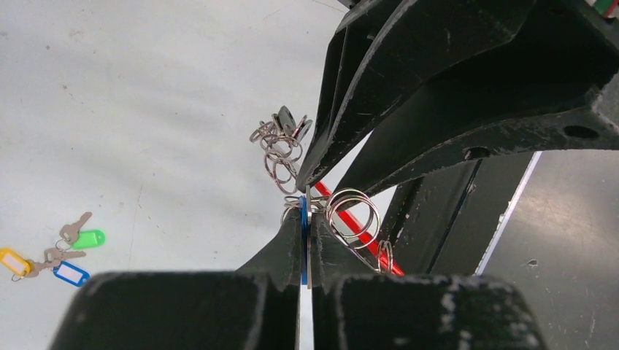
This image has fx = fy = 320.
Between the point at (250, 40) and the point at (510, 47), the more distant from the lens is the point at (250, 40).
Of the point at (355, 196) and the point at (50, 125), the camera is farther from the point at (50, 125).
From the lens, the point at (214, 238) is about 16.4 inches away.
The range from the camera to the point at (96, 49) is 14.6 inches.
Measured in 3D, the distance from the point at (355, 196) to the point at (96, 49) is 15.3 inches.
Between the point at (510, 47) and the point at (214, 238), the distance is 15.6 inches.
